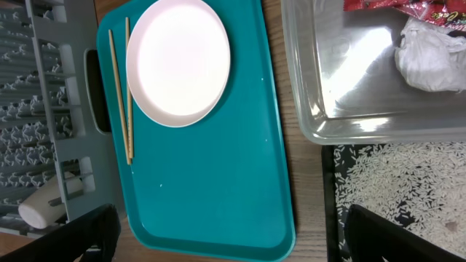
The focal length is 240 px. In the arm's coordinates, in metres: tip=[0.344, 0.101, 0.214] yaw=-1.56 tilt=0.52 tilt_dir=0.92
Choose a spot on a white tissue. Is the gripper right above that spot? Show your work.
White tissue: pixel (431, 52)
Where the gripper would land: (304, 138)
Error right in the image ~ 0.109 m
Error up in the image ~ 0.090 m
Image right, in the arm's axes = (cos(yaw), sin(yaw)) = (cos(-1.56), sin(-1.56)) = (0.011, -1.000)
Image up, in the arm's axes = (-sin(yaw), cos(yaw)) = (1.000, 0.011)
Move = error right * image right + error up * image up = 0.109 * (0.011, -1.000) + 0.090 * (1.000, 0.011) = (0.091, -0.108) m
Target = tip + move = (0.344, 0.101) + (0.091, -0.108) = (0.435, -0.007) m
Length of the move = sqrt(0.091**2 + (-0.108)**2) = 0.141 m
Lined up (within 0.02 m)? 0.141 >= 0.02, so no
